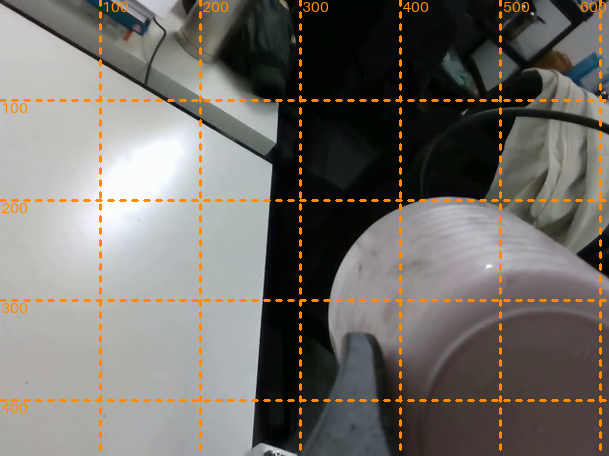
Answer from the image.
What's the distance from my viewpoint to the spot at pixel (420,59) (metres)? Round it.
1.5
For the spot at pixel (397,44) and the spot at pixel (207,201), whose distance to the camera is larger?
spot at pixel (397,44)
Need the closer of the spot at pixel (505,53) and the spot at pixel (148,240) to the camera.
spot at pixel (148,240)
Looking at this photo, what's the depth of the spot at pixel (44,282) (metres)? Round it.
0.5
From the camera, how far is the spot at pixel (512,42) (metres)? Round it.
3.6
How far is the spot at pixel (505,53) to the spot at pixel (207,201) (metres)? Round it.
3.2
